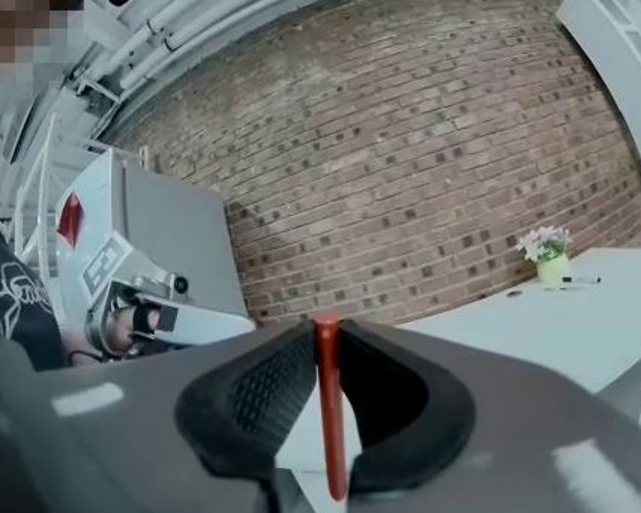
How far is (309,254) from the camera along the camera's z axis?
3.197 feet

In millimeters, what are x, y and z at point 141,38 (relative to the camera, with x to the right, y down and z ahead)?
(-1046, -1161, 708)

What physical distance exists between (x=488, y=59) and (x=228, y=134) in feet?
4.56

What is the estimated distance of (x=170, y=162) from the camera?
1.18 m

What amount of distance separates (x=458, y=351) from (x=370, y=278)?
852 millimetres

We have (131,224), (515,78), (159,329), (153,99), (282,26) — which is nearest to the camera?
(159,329)

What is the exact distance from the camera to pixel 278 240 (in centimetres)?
101.0

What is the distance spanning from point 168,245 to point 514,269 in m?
1.26

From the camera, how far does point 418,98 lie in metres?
0.78

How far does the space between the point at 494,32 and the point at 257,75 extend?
1324mm

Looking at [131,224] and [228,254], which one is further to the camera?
[228,254]

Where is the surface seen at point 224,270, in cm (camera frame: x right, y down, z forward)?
(-39.8, 6.8, 92.1)

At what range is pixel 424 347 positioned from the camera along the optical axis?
0.09 metres

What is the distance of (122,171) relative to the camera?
502mm

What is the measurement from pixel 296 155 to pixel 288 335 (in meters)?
0.98

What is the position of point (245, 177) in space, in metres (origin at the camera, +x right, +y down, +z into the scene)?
(-0.371, -0.375, 1.032)

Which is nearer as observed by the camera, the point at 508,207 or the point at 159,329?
the point at 159,329

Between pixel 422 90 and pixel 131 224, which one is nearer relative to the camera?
pixel 131 224

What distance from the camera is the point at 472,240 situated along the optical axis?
79.4 centimetres

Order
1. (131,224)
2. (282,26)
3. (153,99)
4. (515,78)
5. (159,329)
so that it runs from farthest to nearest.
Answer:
(153,99) → (282,26) → (515,78) → (131,224) → (159,329)

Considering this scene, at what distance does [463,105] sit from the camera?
73.6cm

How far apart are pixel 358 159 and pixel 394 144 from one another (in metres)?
0.17

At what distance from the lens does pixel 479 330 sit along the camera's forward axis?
59.8cm
